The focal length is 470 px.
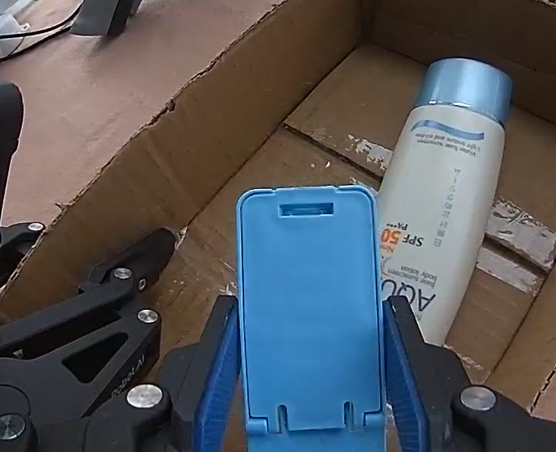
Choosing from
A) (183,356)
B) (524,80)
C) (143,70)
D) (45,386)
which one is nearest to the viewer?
(183,356)

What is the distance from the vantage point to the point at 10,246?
0.17m

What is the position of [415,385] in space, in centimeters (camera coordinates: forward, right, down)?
(8.3, 2.6, 3.1)

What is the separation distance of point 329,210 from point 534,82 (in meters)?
0.16

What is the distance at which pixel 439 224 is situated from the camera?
17.0 cm

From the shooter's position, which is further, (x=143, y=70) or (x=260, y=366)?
(x=143, y=70)

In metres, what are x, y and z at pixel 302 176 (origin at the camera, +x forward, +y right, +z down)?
(0.229, 0.012, -0.024)

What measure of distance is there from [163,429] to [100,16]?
323 millimetres

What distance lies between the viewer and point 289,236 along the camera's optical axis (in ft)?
0.37

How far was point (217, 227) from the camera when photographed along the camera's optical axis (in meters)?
0.23

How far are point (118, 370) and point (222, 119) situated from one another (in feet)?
0.42

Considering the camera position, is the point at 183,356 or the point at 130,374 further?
the point at 130,374

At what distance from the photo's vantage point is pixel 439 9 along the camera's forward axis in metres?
0.21

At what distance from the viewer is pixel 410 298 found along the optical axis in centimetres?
16.6

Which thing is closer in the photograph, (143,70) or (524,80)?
(524,80)

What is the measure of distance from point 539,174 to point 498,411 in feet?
0.54

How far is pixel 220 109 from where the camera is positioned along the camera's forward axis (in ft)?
0.69

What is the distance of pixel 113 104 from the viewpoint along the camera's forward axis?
0.952 ft

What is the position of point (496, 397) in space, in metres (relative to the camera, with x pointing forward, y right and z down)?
(0.075, 0.039, 0.032)

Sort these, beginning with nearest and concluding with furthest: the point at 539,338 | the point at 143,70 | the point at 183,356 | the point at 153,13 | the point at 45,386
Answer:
the point at 183,356 → the point at 45,386 → the point at 539,338 → the point at 143,70 → the point at 153,13

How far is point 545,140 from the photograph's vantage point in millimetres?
205

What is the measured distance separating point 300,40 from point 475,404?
19.9 centimetres
